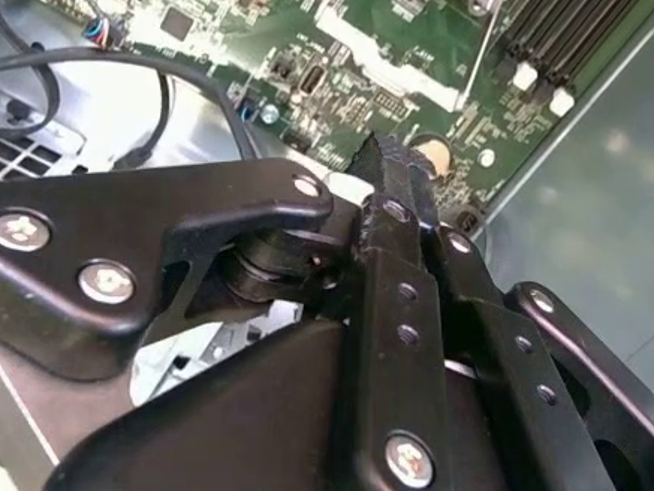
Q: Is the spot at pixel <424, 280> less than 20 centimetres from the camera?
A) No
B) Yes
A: B) Yes
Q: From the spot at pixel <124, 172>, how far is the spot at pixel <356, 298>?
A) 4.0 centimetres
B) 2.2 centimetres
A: A) 4.0 centimetres
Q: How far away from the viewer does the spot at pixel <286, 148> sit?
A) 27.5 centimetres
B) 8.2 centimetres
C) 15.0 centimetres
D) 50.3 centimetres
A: A) 27.5 centimetres
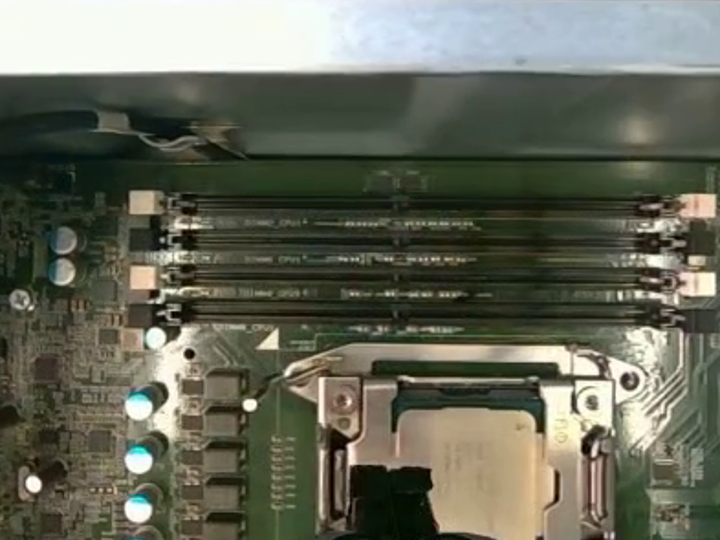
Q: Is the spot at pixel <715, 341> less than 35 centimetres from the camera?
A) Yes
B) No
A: A) Yes
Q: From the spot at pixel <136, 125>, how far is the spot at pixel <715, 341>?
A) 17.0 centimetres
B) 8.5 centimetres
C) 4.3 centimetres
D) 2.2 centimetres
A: A) 17.0 centimetres
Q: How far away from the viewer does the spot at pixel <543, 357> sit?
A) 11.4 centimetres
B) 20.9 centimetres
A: B) 20.9 centimetres
